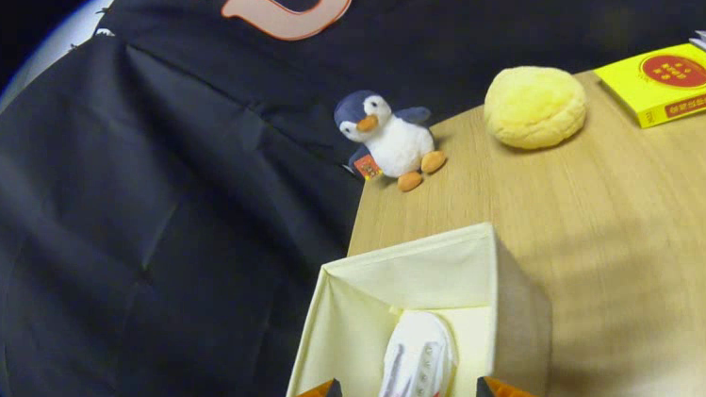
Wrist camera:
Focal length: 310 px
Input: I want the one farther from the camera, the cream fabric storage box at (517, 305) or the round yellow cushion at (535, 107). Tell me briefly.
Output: The round yellow cushion is further.
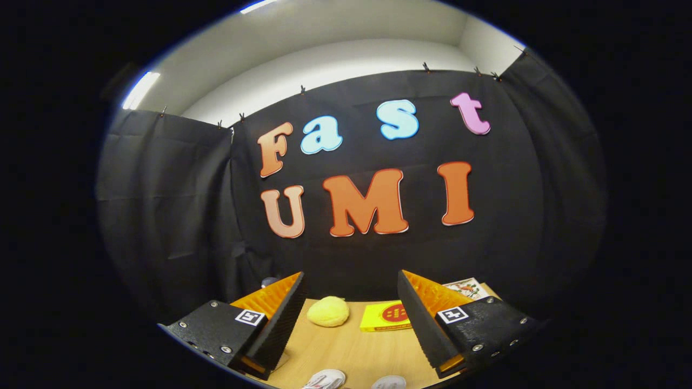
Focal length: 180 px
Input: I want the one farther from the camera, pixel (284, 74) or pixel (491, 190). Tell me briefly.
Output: Pixel (284, 74) is further.
